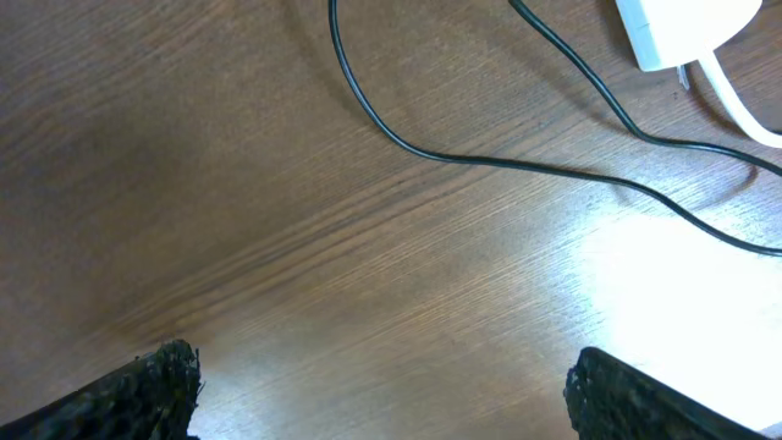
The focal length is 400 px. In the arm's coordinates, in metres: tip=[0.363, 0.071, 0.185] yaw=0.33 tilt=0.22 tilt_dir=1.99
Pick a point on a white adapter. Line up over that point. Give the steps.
White adapter: at (677, 28)
Spot straight below the gripper: (394, 210)
Error right in the picture ≈ 0.165 m
Error up in the picture ≈ 0.116 m
Picture right, in the arm's axes = (cos(yaw), sin(yaw)) = (cos(0.33), sin(0.33)) = (0.946, 0.324)
Picture up, in the arm's axes = (-sin(yaw), cos(yaw)) = (-0.324, 0.946)
Move = error right × picture right + error up × picture up = 0.165 × (0.946, 0.324) + 0.116 × (-0.324, 0.946) = (0.119, 0.163) m
Target = tip + move = (0.363, 0.071) + (0.119, 0.163) = (0.482, 0.234) m
Length of the move = √(0.119² + 0.163²) = 0.202 m
Lined up before moving (within 0.02 m)? 0.202 ≥ 0.02, so no
